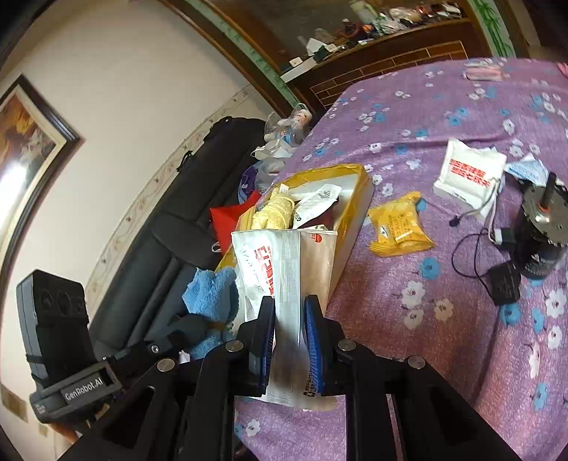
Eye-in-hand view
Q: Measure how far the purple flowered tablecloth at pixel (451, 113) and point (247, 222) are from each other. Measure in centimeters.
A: The real-world distance between the purple flowered tablecloth at pixel (451, 113) and point (247, 222) is approximately 39.1 centimeters.
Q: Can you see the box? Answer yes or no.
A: yes
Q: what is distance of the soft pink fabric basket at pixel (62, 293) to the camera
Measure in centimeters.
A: I can't tell, because I don't see any soft pink fabric basket.
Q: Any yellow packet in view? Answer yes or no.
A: yes
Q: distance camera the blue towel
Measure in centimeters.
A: The camera is separated from the blue towel by 14.8 centimeters.
